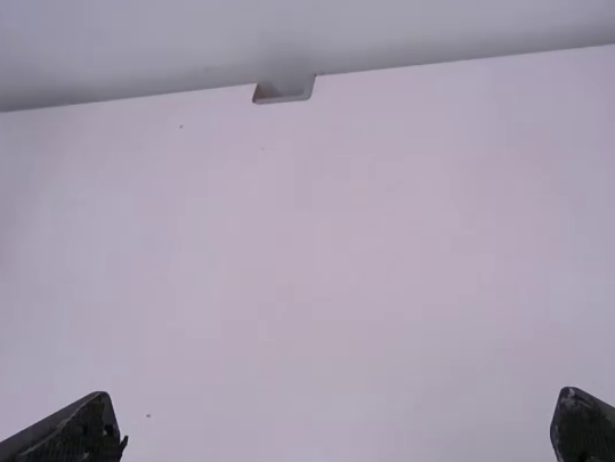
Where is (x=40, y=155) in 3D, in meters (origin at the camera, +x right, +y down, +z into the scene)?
(-0.315, -0.089, 0.548)

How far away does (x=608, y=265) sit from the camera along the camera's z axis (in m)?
0.278

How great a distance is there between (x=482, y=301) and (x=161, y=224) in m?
0.291

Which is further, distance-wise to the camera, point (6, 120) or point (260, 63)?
point (6, 120)

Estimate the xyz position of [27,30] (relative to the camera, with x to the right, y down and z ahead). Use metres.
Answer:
(-0.309, -0.222, 0.521)

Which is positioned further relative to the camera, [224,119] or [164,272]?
[224,119]

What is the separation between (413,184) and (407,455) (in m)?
0.200

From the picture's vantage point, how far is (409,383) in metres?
0.283

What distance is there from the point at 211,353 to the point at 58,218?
254mm

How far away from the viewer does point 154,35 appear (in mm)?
489

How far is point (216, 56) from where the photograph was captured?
1.620 feet

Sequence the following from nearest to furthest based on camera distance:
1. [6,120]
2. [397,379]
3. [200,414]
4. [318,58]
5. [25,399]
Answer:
1. [397,379]
2. [200,414]
3. [25,399]
4. [318,58]
5. [6,120]

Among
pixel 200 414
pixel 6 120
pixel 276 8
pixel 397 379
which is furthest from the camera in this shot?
pixel 6 120

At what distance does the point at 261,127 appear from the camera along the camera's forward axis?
0.449 m

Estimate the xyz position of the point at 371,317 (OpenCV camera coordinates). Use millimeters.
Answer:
(45, 62, 314)

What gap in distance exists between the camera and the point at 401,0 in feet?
1.294

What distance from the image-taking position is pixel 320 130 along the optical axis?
16.58 inches

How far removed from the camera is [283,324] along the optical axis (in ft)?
1.094

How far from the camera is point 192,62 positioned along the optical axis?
50.7 centimetres

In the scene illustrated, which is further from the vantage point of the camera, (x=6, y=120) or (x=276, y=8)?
(x=6, y=120)

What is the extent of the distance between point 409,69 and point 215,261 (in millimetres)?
253

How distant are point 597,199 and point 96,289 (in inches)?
16.40

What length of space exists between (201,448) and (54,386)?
0.154 m
